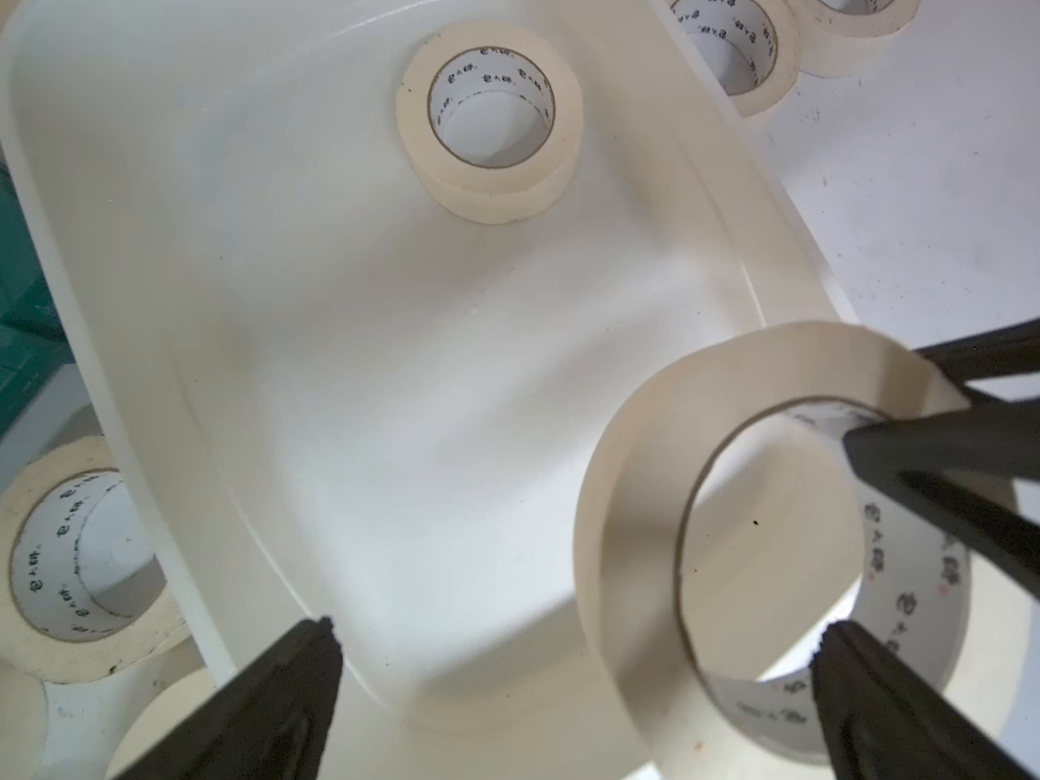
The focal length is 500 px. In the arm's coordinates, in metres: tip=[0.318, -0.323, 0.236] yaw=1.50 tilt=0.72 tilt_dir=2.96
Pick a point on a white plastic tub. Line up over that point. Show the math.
White plastic tub: at (360, 369)
Spot straight below the gripper: (547, 542)
Error right in the picture ≈ -0.118 m
Error up in the picture ≈ 0.099 m
Picture right, in the arm's axes = (cos(yaw), sin(yaw)) = (cos(1.50), sin(1.50)) = (0.071, 0.997)
Picture up, in the arm's axes = (-sin(yaw), cos(yaw)) = (-0.997, 0.071)
Move = error right · picture right + error up · picture up = -0.118 · (0.071, 0.997) + 0.099 · (-0.997, 0.071) = (-0.107, -0.111) m
Target = tip + move = (0.318, -0.323) + (-0.107, -0.111) = (0.211, -0.434) m
Length of the move = √((-0.107)² + (-0.111)²) = 0.154 m
Lined up already (within 0.02 m)? 0.154 ≥ 0.02, so no
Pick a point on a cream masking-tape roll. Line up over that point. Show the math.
Cream masking-tape roll: at (489, 93)
Spot straight below the gripper: (547, 542)
Error right in the picture ≈ -0.044 m
Error up in the picture ≈ 0.287 m
Picture right, in the arm's axes = (cos(yaw), sin(yaw)) = (cos(1.50), sin(1.50)) = (0.071, 0.997)
Picture up, in the arm's axes = (-sin(yaw), cos(yaw)) = (-0.997, 0.071)
Move = error right · picture right + error up · picture up = -0.044 · (0.071, 0.997) + 0.287 · (-0.997, 0.071) = (-0.289, -0.023) m
Target = tip + move = (0.318, -0.323) + (-0.289, -0.023) = (0.029, -0.346) m
Length of the move = √((-0.289)² + (-0.023)²) = 0.290 m
Lined up already (within 0.02 m)? 0.290 ≥ 0.02, so no
